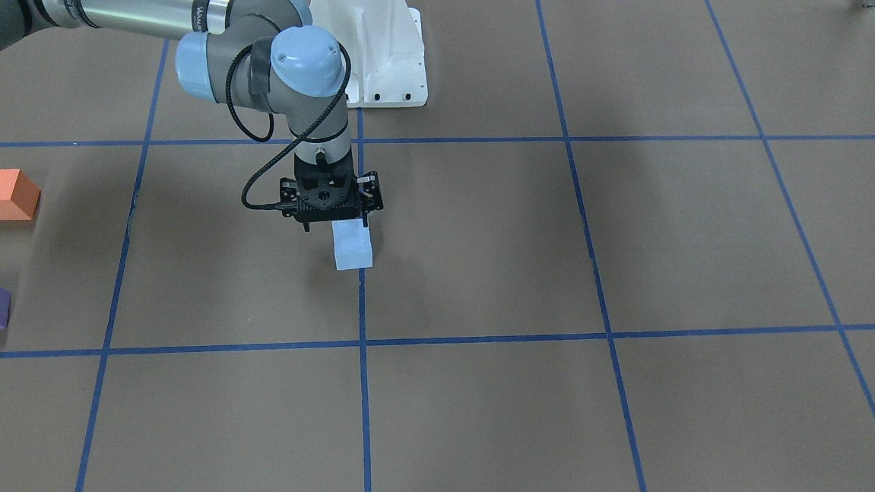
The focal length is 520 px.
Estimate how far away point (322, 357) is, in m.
0.821
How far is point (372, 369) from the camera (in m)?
0.817
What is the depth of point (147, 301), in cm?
84.4
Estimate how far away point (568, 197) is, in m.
0.967
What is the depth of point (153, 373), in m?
0.798
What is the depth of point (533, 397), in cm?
81.4
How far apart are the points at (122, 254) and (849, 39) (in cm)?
159.0
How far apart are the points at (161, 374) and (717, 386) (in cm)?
86.7
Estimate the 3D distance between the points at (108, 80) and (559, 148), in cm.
88.8
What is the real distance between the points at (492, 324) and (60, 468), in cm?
66.6
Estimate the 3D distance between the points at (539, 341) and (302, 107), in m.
0.514
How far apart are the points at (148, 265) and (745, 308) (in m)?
1.008
